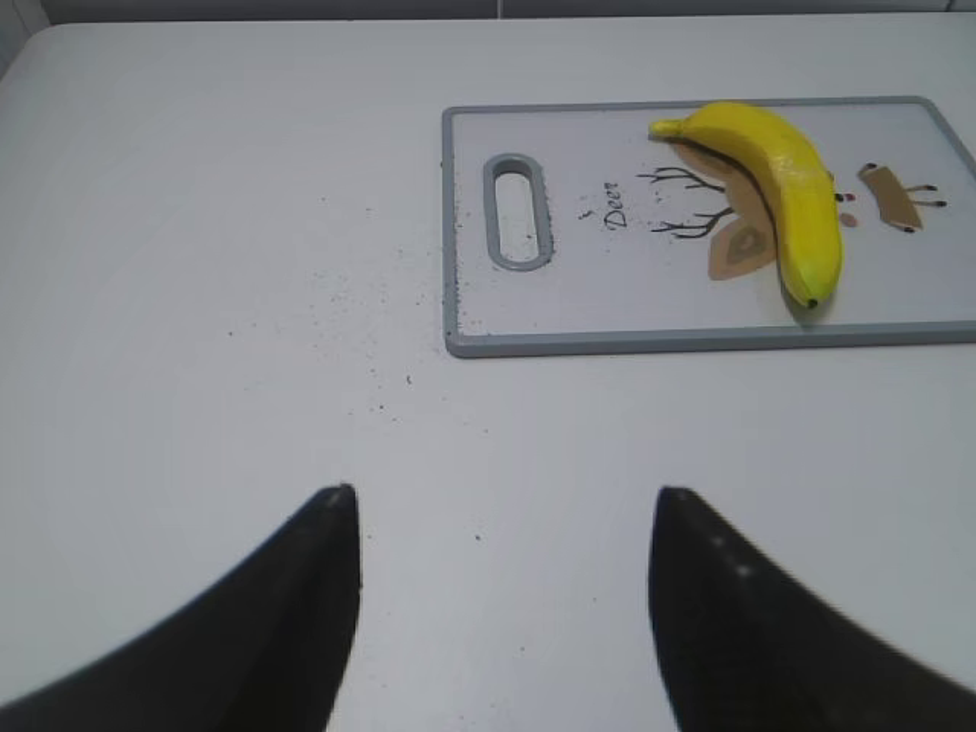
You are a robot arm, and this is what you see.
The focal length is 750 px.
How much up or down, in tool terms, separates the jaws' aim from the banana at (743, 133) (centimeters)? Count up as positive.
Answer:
3.1
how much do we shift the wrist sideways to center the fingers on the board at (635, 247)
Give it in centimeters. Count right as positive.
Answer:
8.4
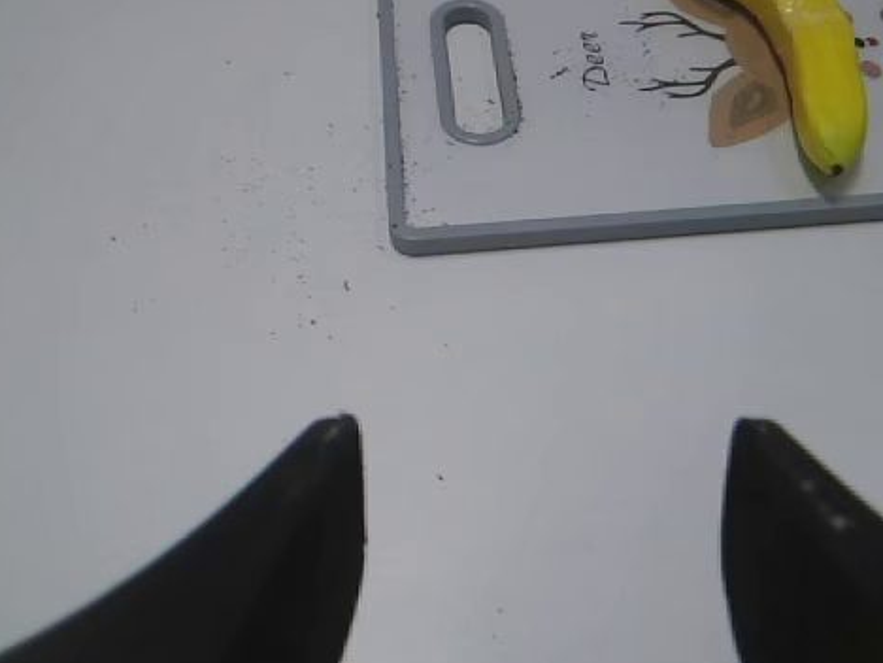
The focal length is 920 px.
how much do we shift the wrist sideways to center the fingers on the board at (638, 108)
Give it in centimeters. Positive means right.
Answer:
5.2
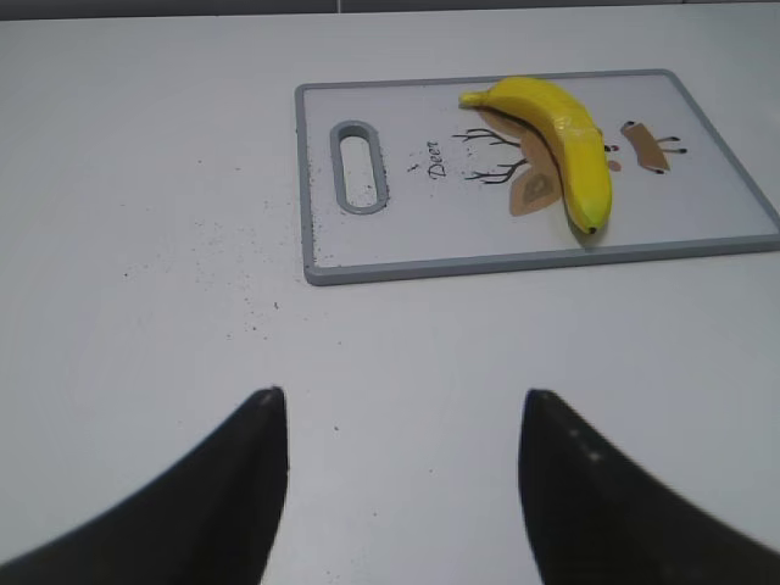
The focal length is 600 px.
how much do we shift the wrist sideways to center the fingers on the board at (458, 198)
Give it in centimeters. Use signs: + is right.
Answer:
4.7
